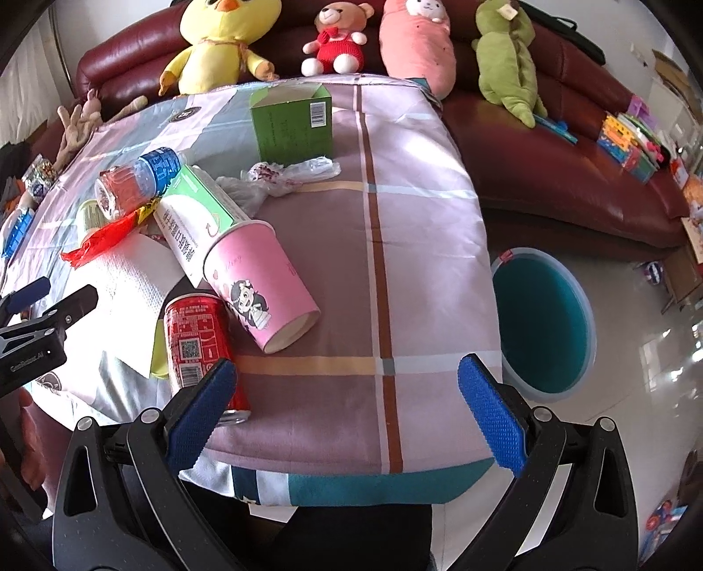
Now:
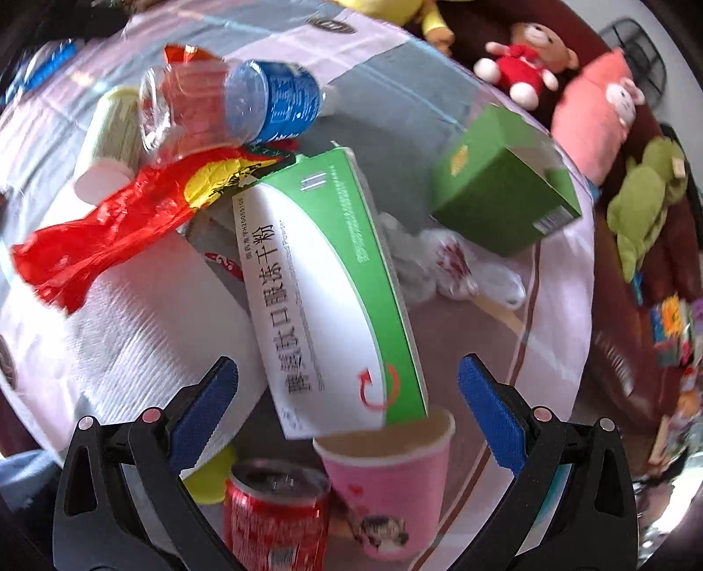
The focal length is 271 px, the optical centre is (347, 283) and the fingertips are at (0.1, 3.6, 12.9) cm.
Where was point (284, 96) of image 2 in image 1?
[158, 166]
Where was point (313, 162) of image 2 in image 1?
[176, 178]
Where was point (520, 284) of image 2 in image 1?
[328, 160]
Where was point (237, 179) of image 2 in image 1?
[154, 209]
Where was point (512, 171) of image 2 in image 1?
[271, 113]
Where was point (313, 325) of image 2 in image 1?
[188, 227]
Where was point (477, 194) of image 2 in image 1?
[266, 137]
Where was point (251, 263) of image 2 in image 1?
[165, 228]
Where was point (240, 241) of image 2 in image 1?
[160, 224]
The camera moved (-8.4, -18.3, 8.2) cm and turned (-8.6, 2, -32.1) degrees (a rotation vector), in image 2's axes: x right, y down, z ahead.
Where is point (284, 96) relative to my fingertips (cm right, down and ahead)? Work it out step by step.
Same point in image 1: (158, 166)
Lens distortion: too large to triangulate
Estimated depth ~ 14.3 cm
Right of the camera ~ -4.1 cm
Down from the camera ~ -12.2 cm
Offset = (right, down, depth) - fingertips = (-4.1, -12.2, 14.3) - (0.1, 3.6, 12.9) = (-4.2, -15.8, 1.4) cm
Between the fingers? no
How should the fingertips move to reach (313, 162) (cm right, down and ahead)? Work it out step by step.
Same point in image 1: (176, 178)
Lens distortion: too large to triangulate
Estimated depth ~ 13.8 cm
Right of the camera ~ -1.8 cm
Down from the camera ~ -6.6 cm
Offset = (right, down, depth) - fingertips = (-1.8, -6.6, 13.8) - (0.1, 3.6, 12.9) = (-1.9, -10.2, 0.9) cm
Between the fingers? no
